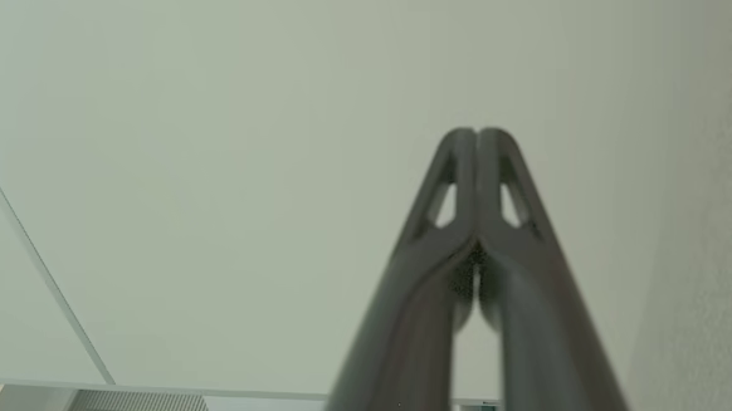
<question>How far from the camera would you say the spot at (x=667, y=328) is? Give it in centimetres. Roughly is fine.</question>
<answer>Approximately 45 centimetres.</answer>
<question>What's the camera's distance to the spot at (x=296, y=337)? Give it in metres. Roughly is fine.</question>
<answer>Estimated at 1.22 metres.</answer>
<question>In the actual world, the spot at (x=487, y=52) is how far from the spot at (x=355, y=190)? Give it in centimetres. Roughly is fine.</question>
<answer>31 centimetres or so.</answer>
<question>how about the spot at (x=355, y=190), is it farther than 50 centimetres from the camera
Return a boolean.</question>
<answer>true</answer>
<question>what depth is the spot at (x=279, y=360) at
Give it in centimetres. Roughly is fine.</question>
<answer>About 128 centimetres from the camera.</answer>
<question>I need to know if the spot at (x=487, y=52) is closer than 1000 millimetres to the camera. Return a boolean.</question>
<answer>true</answer>
